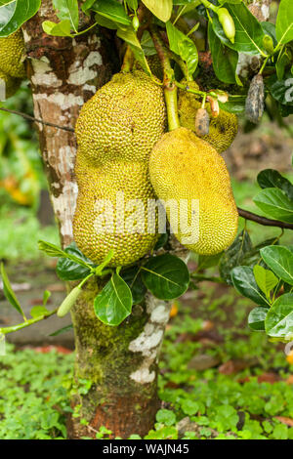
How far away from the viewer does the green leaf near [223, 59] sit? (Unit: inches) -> From the lens, the green leaf near [223, 59] is about 71.1 in away.
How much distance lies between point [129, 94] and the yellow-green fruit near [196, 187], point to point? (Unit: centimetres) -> As the crow flies, point [129, 94] to the yellow-green fruit near [196, 187] is 28.1 cm.
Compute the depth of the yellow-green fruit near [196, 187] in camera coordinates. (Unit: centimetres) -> In camera coordinates, the yellow-green fruit near [196, 187] has a depth of 164.9 cm.
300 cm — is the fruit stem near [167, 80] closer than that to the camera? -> Yes
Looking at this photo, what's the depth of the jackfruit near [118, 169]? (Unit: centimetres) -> Measured from the camera, the jackfruit near [118, 169] is 177.9 cm away.
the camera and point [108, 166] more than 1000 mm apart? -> Yes
